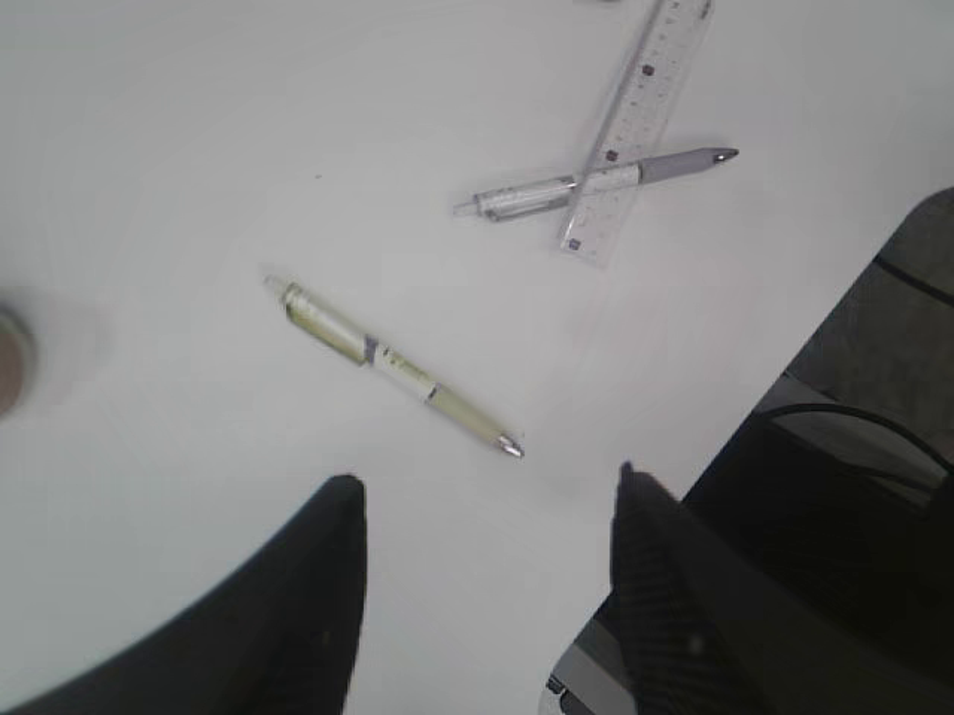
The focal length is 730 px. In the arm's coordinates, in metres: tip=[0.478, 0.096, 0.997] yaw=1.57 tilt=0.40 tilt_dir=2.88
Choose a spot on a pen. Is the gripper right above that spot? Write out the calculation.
Pen: pixel (306, 309)
Going straight down, the gripper lands at: (432, 407)
Offset right in the picture ≈ -0.059 m
Offset up in the picture ≈ 0.047 m
Picture right, in the arm's axes = (cos(yaw), sin(yaw)) = (cos(1.57), sin(1.57)) = (0.001, 1.000)
Picture up, in the arm's axes = (-sin(yaw), cos(yaw)) = (-1.000, 0.001)
Move = offset right × picture right + offset up × picture up = -0.059 × (0.001, 1.000) + 0.047 × (-1.000, 0.001) = (-0.047, -0.059) m
Target = tip + move = (0.478, 0.096) + (-0.047, -0.059) = (0.431, 0.037) m
Length of the move = √((-0.047)² + (-0.059)²) = 0.075 m
Lined up (within 0.02 m)? 0.075 ≥ 0.02, so no
